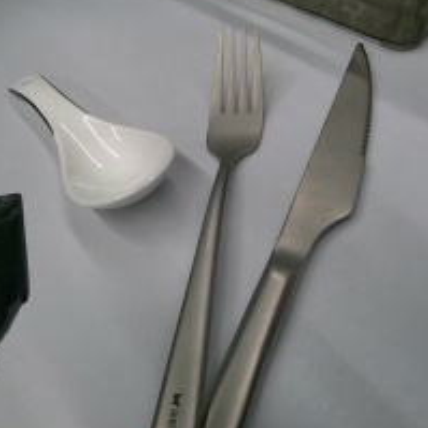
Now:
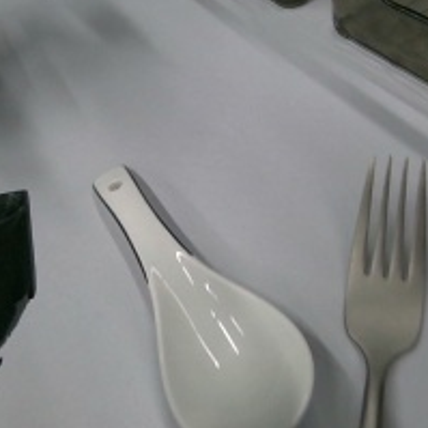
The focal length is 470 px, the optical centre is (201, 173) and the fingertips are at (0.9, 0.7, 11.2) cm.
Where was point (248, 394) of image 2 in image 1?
[125, 177]
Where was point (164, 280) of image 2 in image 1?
[68, 130]
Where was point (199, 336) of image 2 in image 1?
[90, 156]
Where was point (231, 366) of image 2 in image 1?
[111, 164]
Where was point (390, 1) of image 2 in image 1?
out of view
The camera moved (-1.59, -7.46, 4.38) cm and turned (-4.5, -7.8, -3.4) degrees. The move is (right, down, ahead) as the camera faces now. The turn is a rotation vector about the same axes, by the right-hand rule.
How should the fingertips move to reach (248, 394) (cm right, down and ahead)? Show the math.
Match in image 1: (125, 177)
Lens distortion: small
Without the rotation = (125, 177) rotated by (4.5, 7.8, 3.4) degrees = (191, 138)
Parallax in y = 138 - 394 = -256 px
Pixels from centre = 138 - 173 = -35 px
Depth = (focal length * move down - pixels from centre * move ahead) / parallax = (470 * (-7.46) - (-35) * 4.38) / (-256) = (-3506.2 - (-153.3)) / (-256) = -3352.9 / (-256) = 13.1 cm
Right of the camera = (x - centre x) * depth / focal length = (248 - 201) * 13.1 / 470 = 1.3 cm
Down from the camera = (y - centre y) * depth / focal length = (394 - 173) * 13.1 / 470 = 6.2 cm
From the fingertips = (right, down, depth) - fingertips = (1.3, 6.2, 13.1) - (0.9, 0.7, 11.2) = (0.4, 5.5, 1.9) cm
Between the fingers? no
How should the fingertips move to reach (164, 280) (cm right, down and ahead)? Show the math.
Match in image 1: (68, 130)
Lens distortion: small
Without the rotation = (68, 130) rotated by (4.5, 7.8, 3.4) degrees = (138, 88)
Parallax in y = 88 - 280 = -192 px
Pixels from centre = 88 - 173 = -85 px
Depth = (focal length * move down - pixels from centre * move ahead) / parallax = (470 * (-7.46) - (-85) * 4.38) / (-192) = (-3506.2 - (-372.3)) / (-192) = -3133.9 / (-192) = 16.3 cm
Right of the camera = (x - centre x) * depth / focal length = (164 - 201) * 16.3 / 470 = -1.3 cm
Down from the camera = (y - centre y) * depth / focal length = (280 - 173) * 16.3 / 470 = 3.7 cm
From the fingertips = (right, down, depth) - fingertips = (-1.3, 3.7, 16.3) - (0.9, 0.7, 11.2) = (-2.2, 3.0, 5.1) cm
Between the fingers? no
